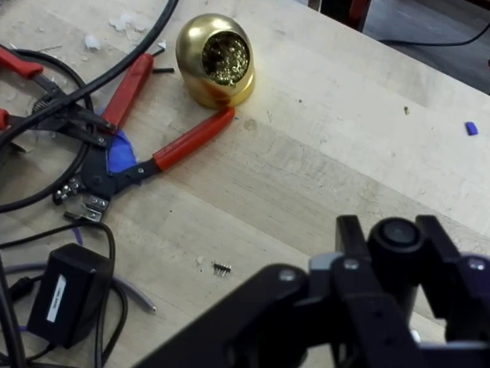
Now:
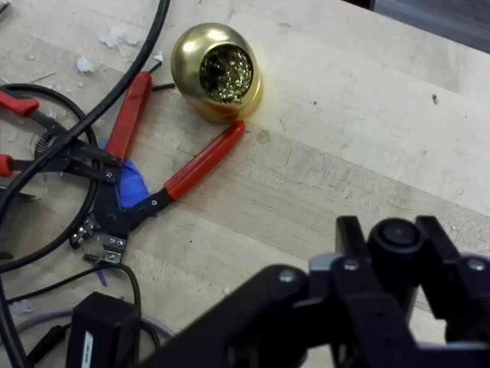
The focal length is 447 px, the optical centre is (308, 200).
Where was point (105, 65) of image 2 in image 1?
[111, 45]
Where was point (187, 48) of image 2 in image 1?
[192, 33]
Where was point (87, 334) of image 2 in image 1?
[60, 278]
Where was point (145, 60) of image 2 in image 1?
[150, 43]
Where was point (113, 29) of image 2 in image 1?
[123, 15]
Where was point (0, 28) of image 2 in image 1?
[16, 0]
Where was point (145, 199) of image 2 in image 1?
[133, 166]
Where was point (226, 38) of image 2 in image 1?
[229, 28]
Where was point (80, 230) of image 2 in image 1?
[64, 187]
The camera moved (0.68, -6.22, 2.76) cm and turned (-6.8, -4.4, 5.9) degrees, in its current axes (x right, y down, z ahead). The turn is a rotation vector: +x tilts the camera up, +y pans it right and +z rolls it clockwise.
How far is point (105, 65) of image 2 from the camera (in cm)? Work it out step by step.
Same point in image 1: (111, 45)
Lens distortion: small
Without the rotation = (111, 45) rotated by (6.8, 4.4, -5.9) degrees = (125, 9)
Shift in y = 9 - 65 = -56 px
Pixels from centre = 9 - 200 = -191 px
Depth = (focal length * move down - pixels from centre * move ahead) / shift = (447 * (-6.22) - (-191) * 2.76) / (-56) = (-2780.34 - (-527.16)) / (-56) = -2253.18 / (-56) = 40.2 cm
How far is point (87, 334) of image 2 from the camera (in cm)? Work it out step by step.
Same point in image 1: (60, 278)
Lens distortion: small
Without the rotation = (60, 278) rotated by (6.8, 4.4, -5.9) degrees = (113, 244)
Shift in y = 244 - 334 = -90 px
Pixels from centre = 244 - 200 = 44 px
Depth = (focal length * move down - pixels from centre * move ahead) / shift = (447 * (-6.22) - 44 * 2.76) / (-90) = (-2780.34 - 121.44) / (-90) = -2901.78 / (-90) = 32.2 cm
